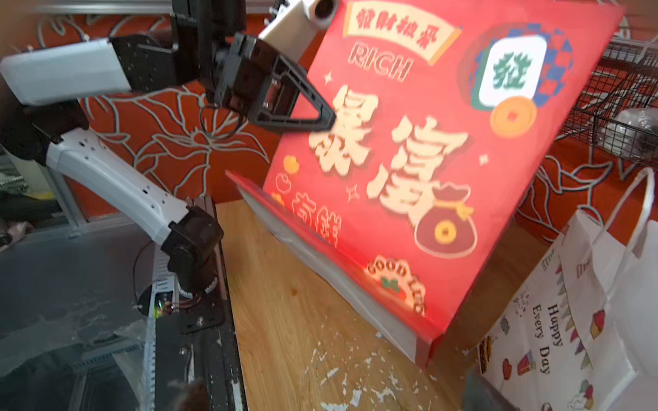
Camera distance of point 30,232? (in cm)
71.9 centimetres
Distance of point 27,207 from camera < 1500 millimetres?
yes
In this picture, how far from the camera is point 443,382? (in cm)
45.2 centimetres
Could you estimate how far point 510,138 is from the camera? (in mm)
188 millimetres
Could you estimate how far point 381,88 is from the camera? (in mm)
255 millimetres
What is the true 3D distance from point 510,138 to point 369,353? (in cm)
40.0 centimetres
